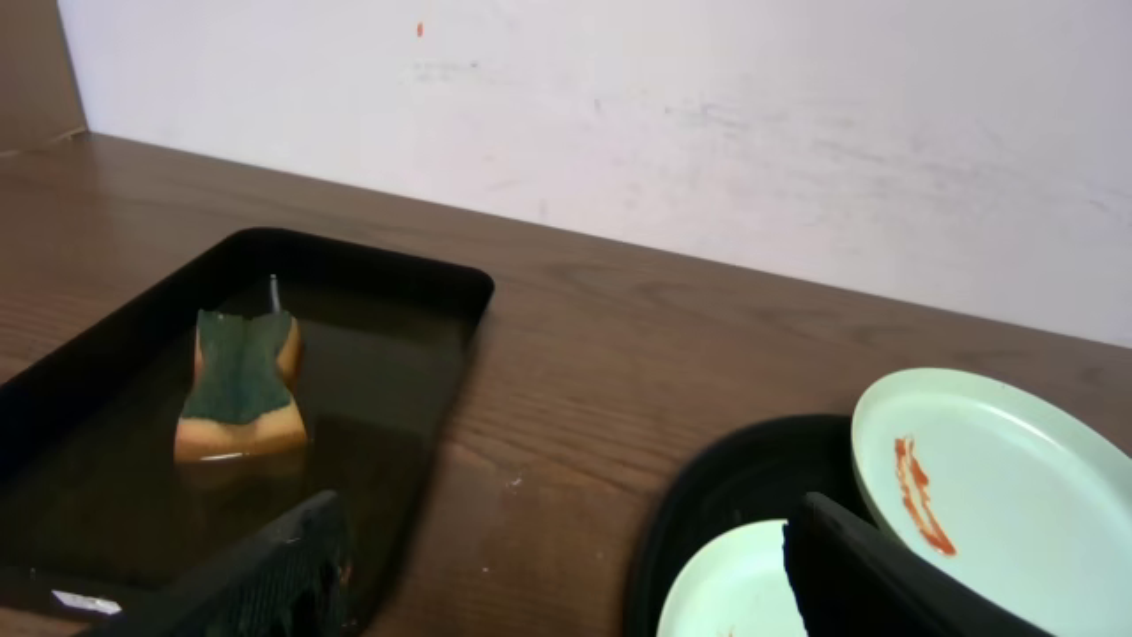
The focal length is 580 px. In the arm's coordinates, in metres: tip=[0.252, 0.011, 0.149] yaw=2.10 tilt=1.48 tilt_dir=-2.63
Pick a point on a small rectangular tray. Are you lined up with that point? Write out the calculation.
Small rectangular tray: at (115, 519)
Where the gripper would land if lowered vertically: below the image
Gap right in the image ≈ -0.172 m
Gap up in the image ≈ 0.104 m
Image right, in the arm's axes = (cos(yaw), sin(yaw)) = (cos(2.10), sin(2.10)) = (-0.505, 0.863)
Image up, in the arm's axes = (-sin(yaw), cos(yaw)) = (-0.863, -0.505)
Move = gap right × image right + gap up × image up = -0.172 × (-0.505, 0.863) + 0.104 × (-0.863, -0.505) = (-0.003, -0.201) m
Goal = tip + move = (0.252, 0.011) + (-0.003, -0.201) = (0.249, -0.190) m
Length of the move = √((-0.003)² + (-0.201)²) = 0.201 m
Lined up (within 0.02 m)? 0.201 ≥ 0.02, so no
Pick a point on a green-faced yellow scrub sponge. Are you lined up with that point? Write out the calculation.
Green-faced yellow scrub sponge: at (241, 422)
Where the gripper would land if lowered vertically: below the image
Gap right in the image ≈ -0.137 m
Gap up in the image ≈ 0.150 m
Image right, in the arm's axes = (cos(yaw), sin(yaw)) = (cos(2.10), sin(2.10)) = (-0.505, 0.863)
Image up, in the arm's axes = (-sin(yaw), cos(yaw)) = (-0.863, -0.505)
Move = gap right × image right + gap up × image up = -0.137 × (-0.505, 0.863) + 0.150 × (-0.863, -0.505) = (-0.060, -0.194) m
Goal = tip + move = (0.252, 0.011) + (-0.060, -0.194) = (0.192, -0.183) m
Length of the move = √((-0.060)² + (-0.194)²) = 0.203 m
Lined up (within 0.02 m)? 0.203 ≥ 0.02, so no
